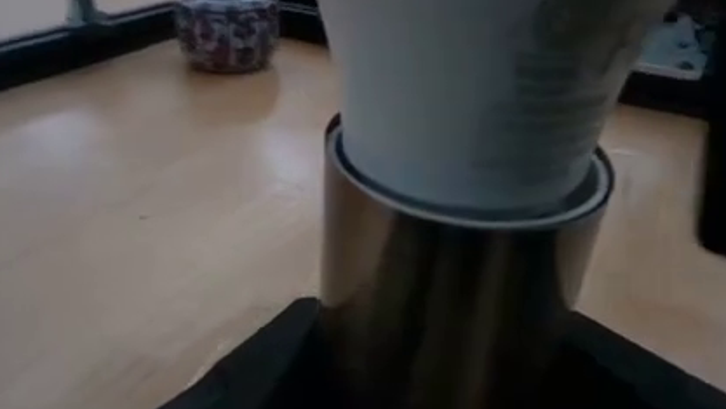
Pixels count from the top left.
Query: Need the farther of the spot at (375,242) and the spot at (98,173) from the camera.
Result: The spot at (98,173)
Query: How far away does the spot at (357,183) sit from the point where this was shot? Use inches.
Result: About 2.7 in
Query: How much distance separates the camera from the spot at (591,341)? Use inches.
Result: About 3.3 in
